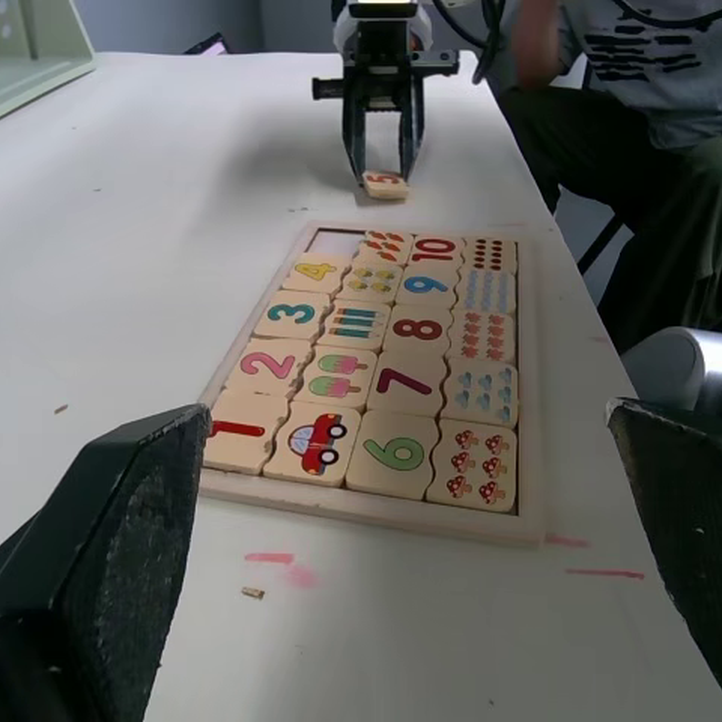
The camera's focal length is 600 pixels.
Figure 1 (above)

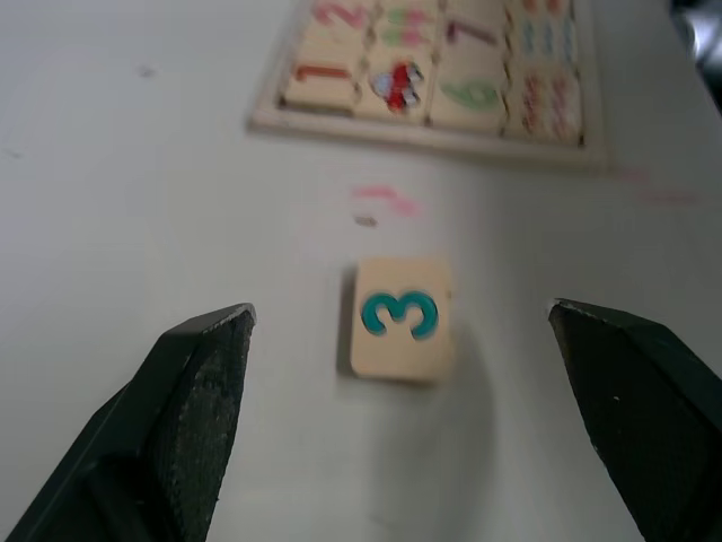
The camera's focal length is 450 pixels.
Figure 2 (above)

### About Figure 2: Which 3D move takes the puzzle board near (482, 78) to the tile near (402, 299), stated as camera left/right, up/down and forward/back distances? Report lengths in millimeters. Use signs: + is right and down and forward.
[-36, 83, -45]

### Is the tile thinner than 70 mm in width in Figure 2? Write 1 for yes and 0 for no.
1

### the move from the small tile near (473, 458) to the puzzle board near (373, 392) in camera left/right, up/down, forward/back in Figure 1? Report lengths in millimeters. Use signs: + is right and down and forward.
[-33, -21, 26]

